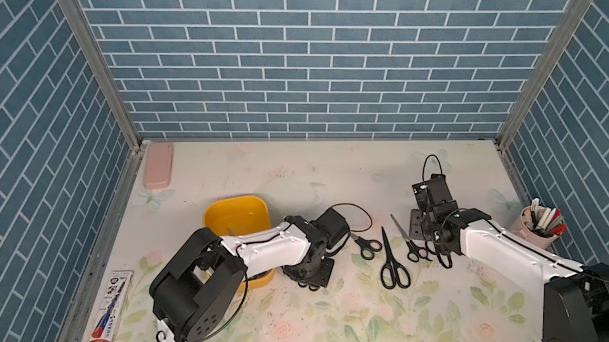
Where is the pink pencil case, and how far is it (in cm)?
(158, 166), 113.6 cm
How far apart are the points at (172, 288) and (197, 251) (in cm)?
5.8
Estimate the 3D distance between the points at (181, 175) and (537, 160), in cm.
103.7
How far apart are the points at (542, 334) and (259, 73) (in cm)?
87.7
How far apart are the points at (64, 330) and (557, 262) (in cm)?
100.9
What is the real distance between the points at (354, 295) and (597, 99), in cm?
71.4
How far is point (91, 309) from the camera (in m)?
0.90
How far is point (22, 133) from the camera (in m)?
0.78
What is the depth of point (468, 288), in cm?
93.0
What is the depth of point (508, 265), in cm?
55.8
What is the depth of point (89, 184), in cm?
101.7
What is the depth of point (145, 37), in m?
0.99
